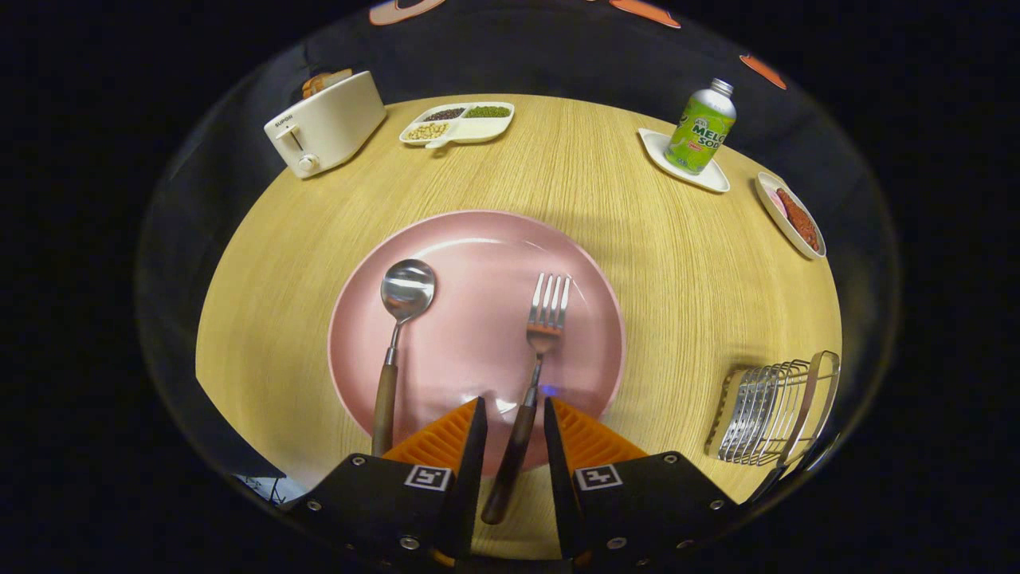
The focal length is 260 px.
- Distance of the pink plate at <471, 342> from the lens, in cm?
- 18.6 cm
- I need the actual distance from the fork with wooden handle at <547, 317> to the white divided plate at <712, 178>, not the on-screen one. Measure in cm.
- 36.1 cm
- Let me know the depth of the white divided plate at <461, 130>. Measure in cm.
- 28.3 cm
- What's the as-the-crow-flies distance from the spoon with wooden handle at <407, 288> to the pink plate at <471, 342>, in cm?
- 6.7 cm
